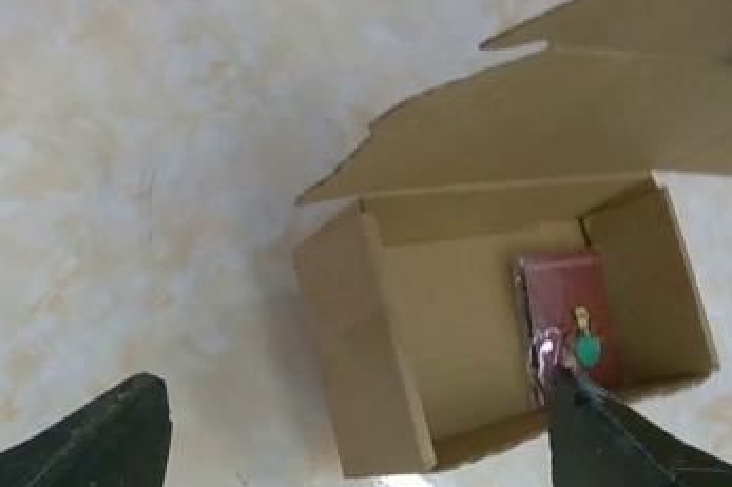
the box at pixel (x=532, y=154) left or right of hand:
right
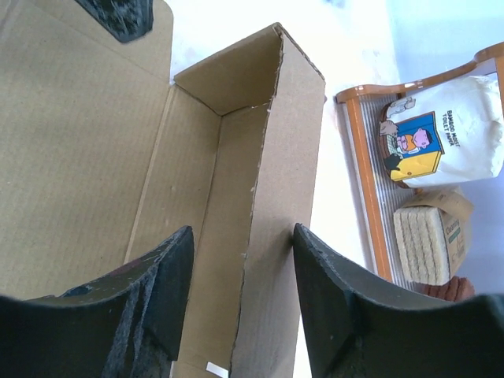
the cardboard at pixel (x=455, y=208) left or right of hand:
right
